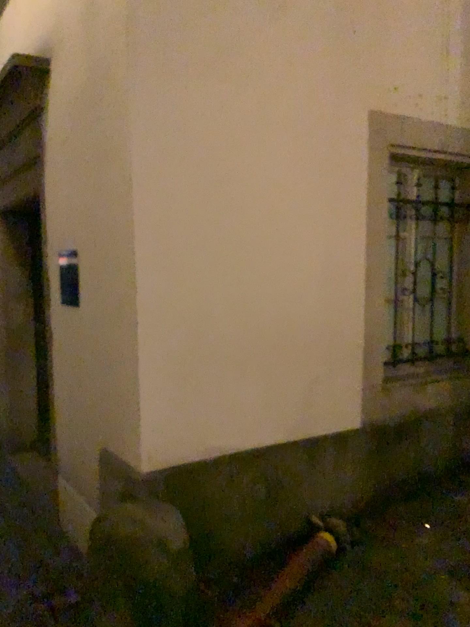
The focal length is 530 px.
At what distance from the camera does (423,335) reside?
10.5 feet

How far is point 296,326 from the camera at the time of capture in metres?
2.42

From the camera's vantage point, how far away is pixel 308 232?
2.41m

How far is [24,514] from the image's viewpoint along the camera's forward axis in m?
3.19

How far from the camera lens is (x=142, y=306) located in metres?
2.04

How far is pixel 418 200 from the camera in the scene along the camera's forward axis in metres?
3.06

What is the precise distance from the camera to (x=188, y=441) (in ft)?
7.19

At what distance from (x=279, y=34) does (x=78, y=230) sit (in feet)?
4.17

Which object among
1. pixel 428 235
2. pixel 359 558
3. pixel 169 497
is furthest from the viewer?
pixel 428 235

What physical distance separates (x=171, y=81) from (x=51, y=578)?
2.28 meters

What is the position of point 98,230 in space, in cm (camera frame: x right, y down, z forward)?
(-61, -34, 236)

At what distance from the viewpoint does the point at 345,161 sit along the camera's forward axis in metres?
2.49

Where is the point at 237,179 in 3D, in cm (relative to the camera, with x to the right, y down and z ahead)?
(1, -53, 220)

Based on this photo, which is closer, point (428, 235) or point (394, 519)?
point (394, 519)

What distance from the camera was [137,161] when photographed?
1986 millimetres

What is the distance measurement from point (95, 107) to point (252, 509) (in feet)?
6.18

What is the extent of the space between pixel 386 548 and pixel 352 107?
2039 millimetres

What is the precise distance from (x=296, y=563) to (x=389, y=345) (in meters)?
1.40

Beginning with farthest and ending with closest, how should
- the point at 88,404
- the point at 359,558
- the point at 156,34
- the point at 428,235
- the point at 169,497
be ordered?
the point at 428,235 → the point at 88,404 → the point at 359,558 → the point at 169,497 → the point at 156,34

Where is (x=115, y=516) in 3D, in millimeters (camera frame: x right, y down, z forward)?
(-442, 781, 1959)

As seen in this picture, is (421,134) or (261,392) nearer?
(261,392)

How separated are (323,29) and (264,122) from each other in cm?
53

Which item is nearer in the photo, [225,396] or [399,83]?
[225,396]
